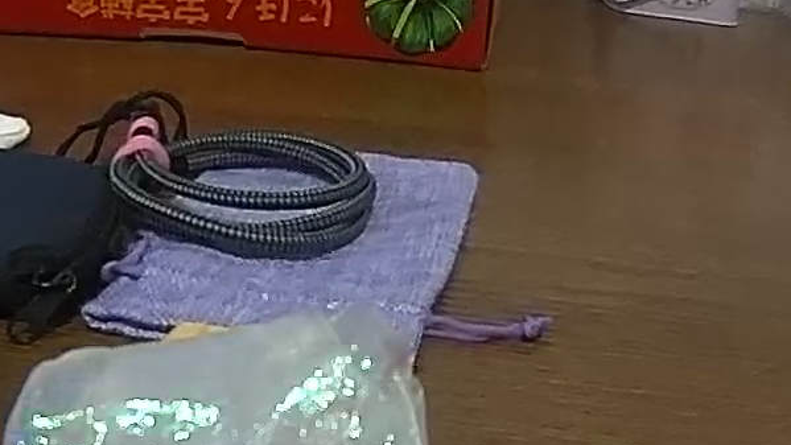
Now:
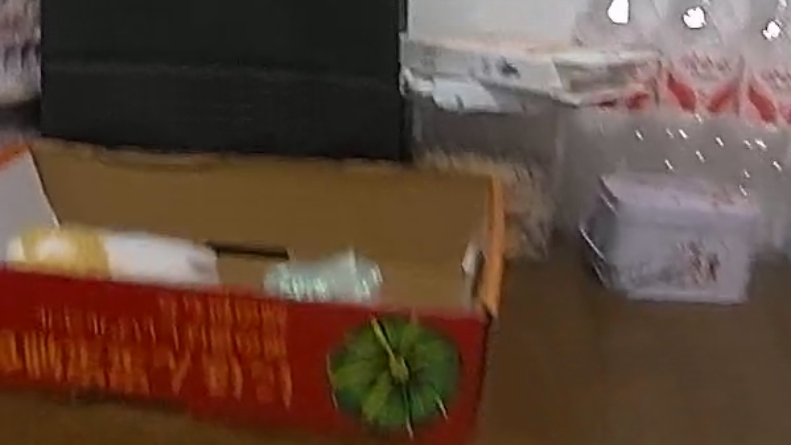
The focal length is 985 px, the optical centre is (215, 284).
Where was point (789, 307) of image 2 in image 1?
[775, 32]
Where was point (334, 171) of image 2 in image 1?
out of view
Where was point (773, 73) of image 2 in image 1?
out of view
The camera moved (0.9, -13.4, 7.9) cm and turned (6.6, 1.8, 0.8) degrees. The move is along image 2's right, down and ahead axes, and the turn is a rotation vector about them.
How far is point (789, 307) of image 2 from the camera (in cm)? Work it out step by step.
Same point in image 1: (775, 32)
Lens distortion: too large to triangulate
Estimated depth ≈ 58.2 cm
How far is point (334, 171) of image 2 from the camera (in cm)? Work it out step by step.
Same point in image 1: out of view, so can't triangulate
Estimated depth ≈ 63.6 cm
